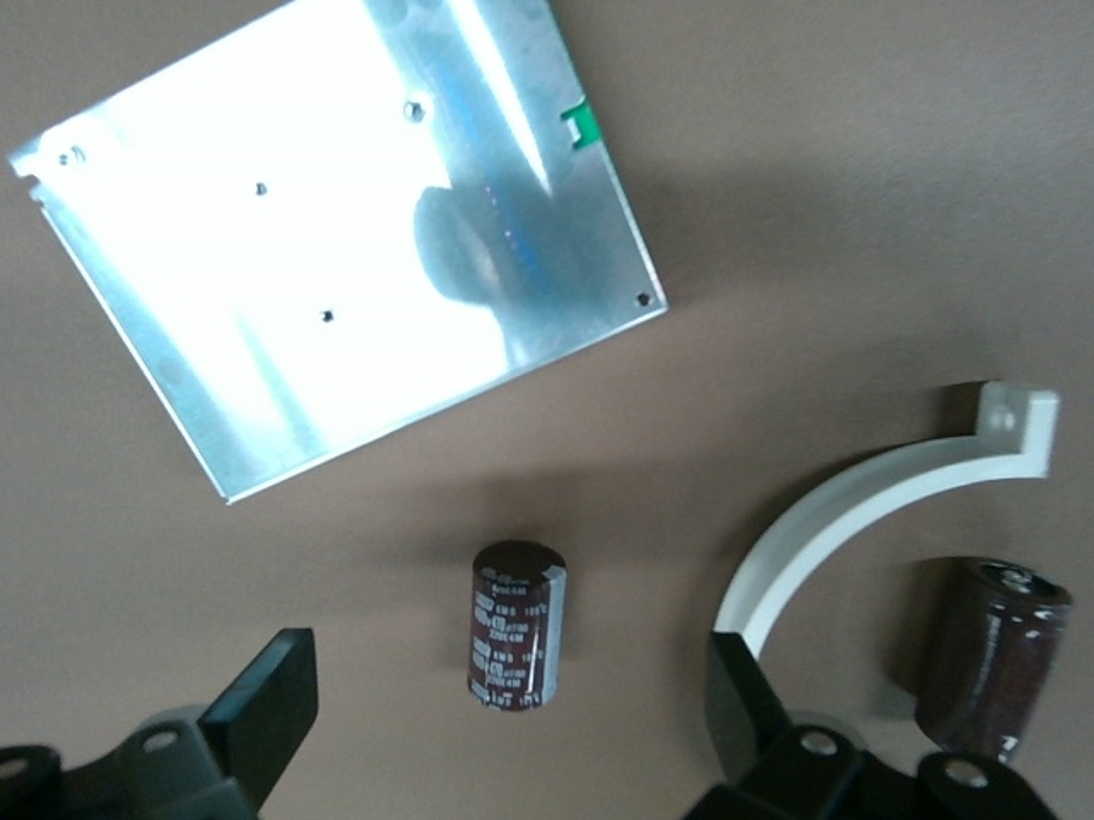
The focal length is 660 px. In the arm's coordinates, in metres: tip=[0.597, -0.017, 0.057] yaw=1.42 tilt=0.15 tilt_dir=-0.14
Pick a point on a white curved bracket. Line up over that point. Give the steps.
White curved bracket: at (855, 501)
Spot straight below the gripper: (517, 596)
Offset right in the picture: about 0.102 m
Offset up in the picture: about 0.026 m
Picture right, in the arm's axes = (cos(yaw), sin(yaw)) = (cos(1.42), sin(1.42)) = (0.150, 0.989)
Picture up, in the arm's axes = (-sin(yaw), cos(yaw)) = (-0.989, 0.150)
Move = offset right * picture right + offset up * picture up = 0.102 * (0.150, 0.989) + 0.026 * (-0.989, 0.150) = (-0.010, 0.105) m
New position = tip + move = (0.597, -0.017) + (-0.010, 0.105) = (0.587, 0.088) m
Distance to move = sqrt((-0.010)^2 + 0.105^2) = 0.105 m
Lined up before moving (within 0.02 m)? 0.105 >= 0.02, so no
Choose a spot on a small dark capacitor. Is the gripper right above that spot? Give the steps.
Small dark capacitor: at (515, 626)
Spot straight below the gripper: (517, 596)
Offset right in the picture: about 0.000 m
Offset up in the picture: about -0.010 m
Picture right, in the arm's axes = (cos(yaw), sin(yaw)) = (cos(1.42), sin(1.42)) = (0.150, 0.989)
Picture up, in the arm's axes = (-sin(yaw), cos(yaw)) = (-0.989, 0.150)
Move = offset right * picture right + offset up * picture up = 0.000 * (0.150, 0.989) + (-0.010) * (-0.989, 0.150) = (0.010, -0.002) m
New position = tip + move = (0.597, -0.017) + (0.010, -0.002) = (0.607, -0.019) m
Distance to move = sqrt(0.010^2 + (-0.002)^2) = 0.010 m
Lined up (within 0.02 m)? 0.010 < 0.02, so yes
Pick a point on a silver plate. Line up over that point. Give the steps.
Silver plate: at (342, 231)
Spot straight below the gripper: (517, 596)
Offset right in the picture: about -0.037 m
Offset up in the picture: about 0.107 m
Picture right, in the arm's axes = (cos(yaw), sin(yaw)) = (cos(1.42), sin(1.42)) = (0.150, 0.989)
Picture up, in the arm's axes = (-sin(yaw), cos(yaw)) = (-0.989, 0.150)
Move = offset right * picture right + offset up * picture up = -0.037 * (0.150, 0.989) + 0.107 * (-0.989, 0.150) = (-0.111, -0.021) m
New position = tip + move = (0.597, -0.017) + (-0.111, -0.021) = (0.486, -0.038) m
Distance to move = sqrt((-0.111)^2 + (-0.021)^2) = 0.113 m
Lined up before moving (within 0.02 m)? 0.113 >= 0.02, so no
